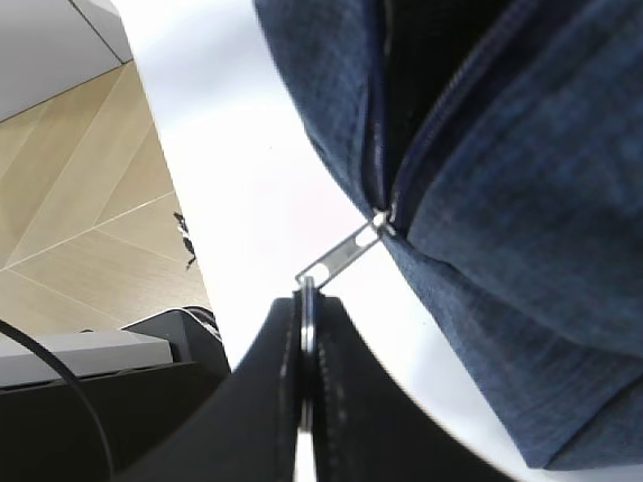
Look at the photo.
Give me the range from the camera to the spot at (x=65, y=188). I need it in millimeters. 1173mm
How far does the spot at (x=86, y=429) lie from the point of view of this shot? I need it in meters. 0.596m
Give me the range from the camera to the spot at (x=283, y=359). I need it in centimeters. 9.0cm
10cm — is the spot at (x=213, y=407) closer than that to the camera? yes
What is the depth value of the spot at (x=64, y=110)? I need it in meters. 1.253m
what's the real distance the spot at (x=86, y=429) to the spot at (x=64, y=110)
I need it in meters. 0.895m
